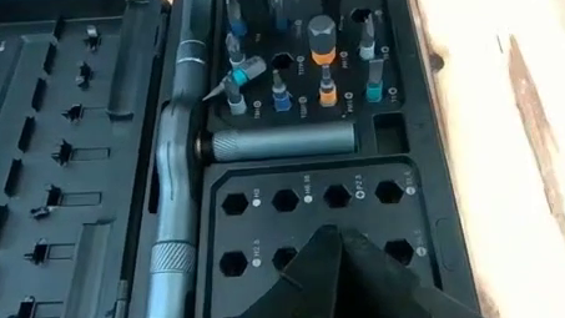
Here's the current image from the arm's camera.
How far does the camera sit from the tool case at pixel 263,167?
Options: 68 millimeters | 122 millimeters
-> 122 millimeters
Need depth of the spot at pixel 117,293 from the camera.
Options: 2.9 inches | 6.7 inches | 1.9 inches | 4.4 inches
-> 4.4 inches
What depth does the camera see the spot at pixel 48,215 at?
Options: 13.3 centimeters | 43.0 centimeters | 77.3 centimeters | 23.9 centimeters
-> 13.3 centimeters
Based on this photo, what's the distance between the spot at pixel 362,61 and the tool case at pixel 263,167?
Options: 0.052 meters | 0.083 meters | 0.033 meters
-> 0.052 meters
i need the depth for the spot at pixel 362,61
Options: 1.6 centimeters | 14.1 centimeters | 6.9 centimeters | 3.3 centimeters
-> 14.1 centimeters
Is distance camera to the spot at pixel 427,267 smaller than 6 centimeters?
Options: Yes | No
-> No
